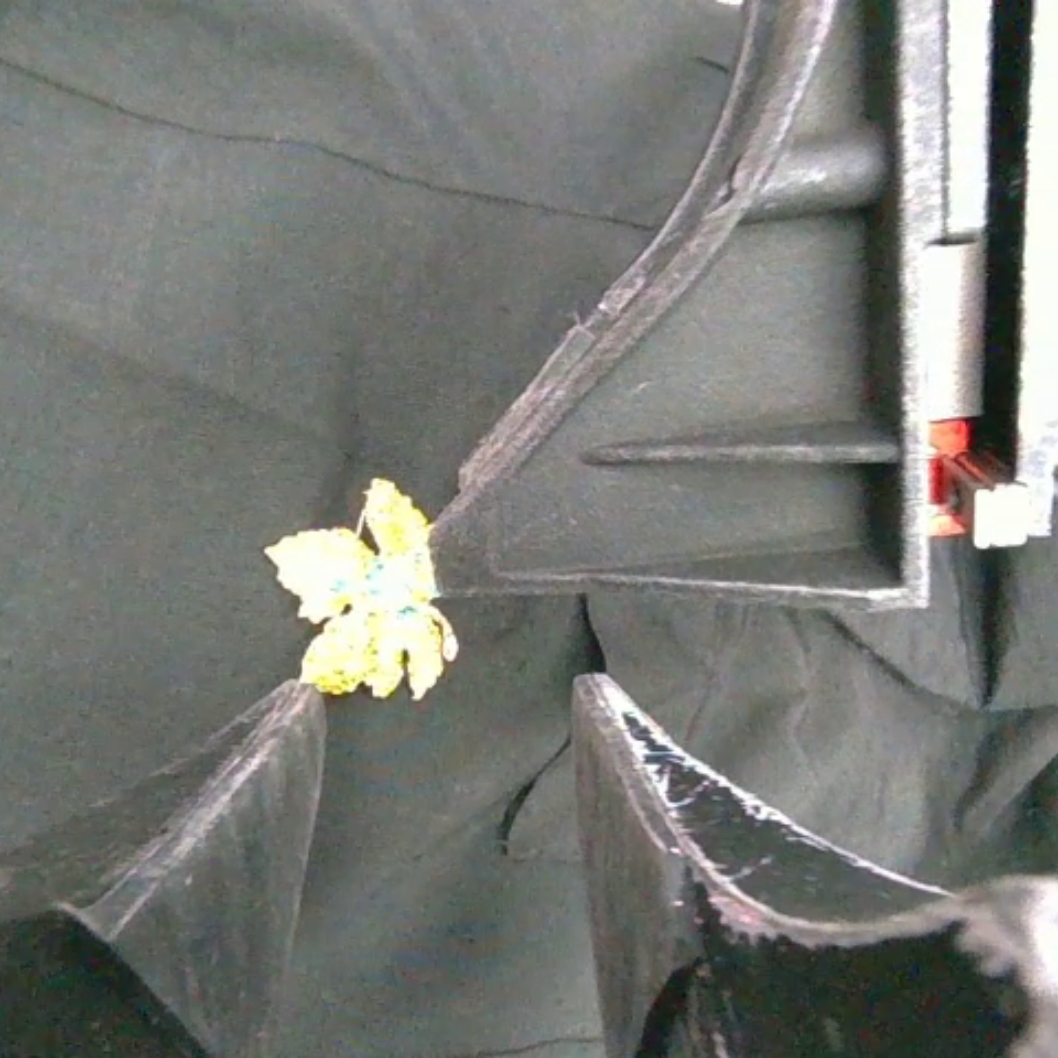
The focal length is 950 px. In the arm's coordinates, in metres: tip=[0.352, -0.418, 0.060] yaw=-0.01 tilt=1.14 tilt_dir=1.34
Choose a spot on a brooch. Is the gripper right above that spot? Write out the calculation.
Brooch: at (364, 616)
Where the gripper would land: (374, 713)
Error right in the picture ≈ -0.003 m
Error up in the picture ≈ 0.018 m
Picture right, in the arm's axes = (cos(yaw), sin(yaw)) = (cos(-0.01), sin(-0.01)) = (1.000, -0.010)
Picture up, in the arm's axes = (-sin(yaw), cos(yaw)) = (0.010, 1.000)
Move = error right * picture right + error up * picture up = -0.003 * (1.000, -0.010) + 0.018 * (0.010, 1.000) = (-0.003, 0.018) m
Target = tip + move = (0.352, -0.418) + (-0.003, 0.018) = (0.349, -0.400) m
Distance to move = sqrt((-0.003)^2 + 0.018^2) = 0.018 m
Lined up (within 0.02 m)? 0.018 < 0.02, so yes
